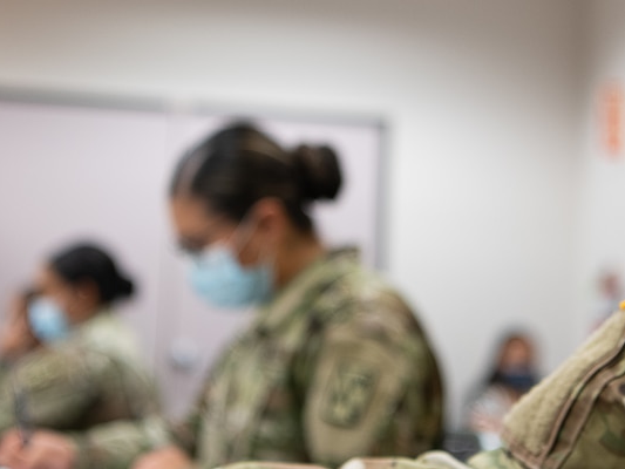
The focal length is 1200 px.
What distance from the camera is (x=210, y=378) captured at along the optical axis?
2631 mm

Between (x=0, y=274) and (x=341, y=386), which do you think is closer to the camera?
(x=341, y=386)

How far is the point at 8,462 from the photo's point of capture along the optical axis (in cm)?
251

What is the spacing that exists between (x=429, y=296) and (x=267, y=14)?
1.58 metres

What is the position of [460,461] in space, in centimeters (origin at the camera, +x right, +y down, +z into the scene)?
(13, 20, 109)

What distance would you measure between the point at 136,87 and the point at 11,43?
1.97 feet

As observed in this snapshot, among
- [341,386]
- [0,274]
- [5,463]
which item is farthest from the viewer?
[0,274]

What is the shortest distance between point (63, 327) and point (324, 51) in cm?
216

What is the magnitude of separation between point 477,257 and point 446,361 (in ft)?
1.77

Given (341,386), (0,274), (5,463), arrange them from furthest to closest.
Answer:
1. (0,274)
2. (5,463)
3. (341,386)

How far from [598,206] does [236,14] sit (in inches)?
78.7

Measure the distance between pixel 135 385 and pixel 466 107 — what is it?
9.39ft

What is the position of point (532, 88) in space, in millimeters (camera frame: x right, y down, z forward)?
(1128, -747, 6047)

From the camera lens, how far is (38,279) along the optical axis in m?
5.06

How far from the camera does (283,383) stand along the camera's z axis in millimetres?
2230

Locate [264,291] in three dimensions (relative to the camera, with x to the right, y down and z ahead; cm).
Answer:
(-10, 12, 263)

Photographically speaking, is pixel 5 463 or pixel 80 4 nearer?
pixel 5 463

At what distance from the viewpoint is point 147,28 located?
5.68 meters

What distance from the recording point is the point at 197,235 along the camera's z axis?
8.47 feet

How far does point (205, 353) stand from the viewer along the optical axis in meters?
5.62

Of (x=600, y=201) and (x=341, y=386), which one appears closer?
(x=341, y=386)

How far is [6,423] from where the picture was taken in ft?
12.0

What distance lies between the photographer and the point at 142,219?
5.59 meters
